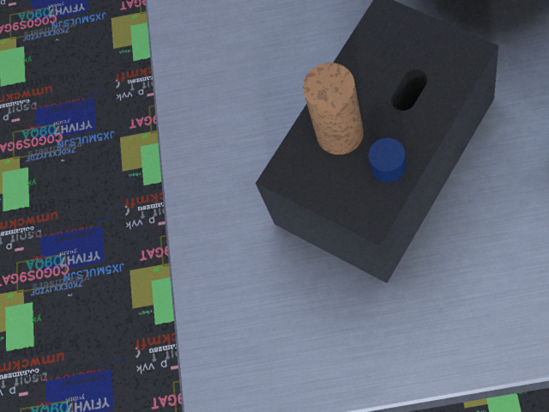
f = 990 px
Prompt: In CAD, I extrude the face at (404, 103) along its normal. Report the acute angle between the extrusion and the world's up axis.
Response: ~90°

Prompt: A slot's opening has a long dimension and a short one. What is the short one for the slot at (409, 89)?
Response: ~17mm

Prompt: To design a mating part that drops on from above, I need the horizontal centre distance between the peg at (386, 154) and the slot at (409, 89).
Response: ~58mm

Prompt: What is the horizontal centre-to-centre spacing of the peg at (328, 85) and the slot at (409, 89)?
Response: ~56mm

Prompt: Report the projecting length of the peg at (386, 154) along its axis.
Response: ~18mm

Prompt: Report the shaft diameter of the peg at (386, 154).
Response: ~24mm

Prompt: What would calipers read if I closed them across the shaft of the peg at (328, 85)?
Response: ~32mm

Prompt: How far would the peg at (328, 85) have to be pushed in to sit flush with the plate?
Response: ~67mm

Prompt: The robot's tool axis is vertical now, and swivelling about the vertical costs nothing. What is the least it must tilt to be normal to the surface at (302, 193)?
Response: ~0°

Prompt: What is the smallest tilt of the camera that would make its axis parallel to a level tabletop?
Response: ~66°

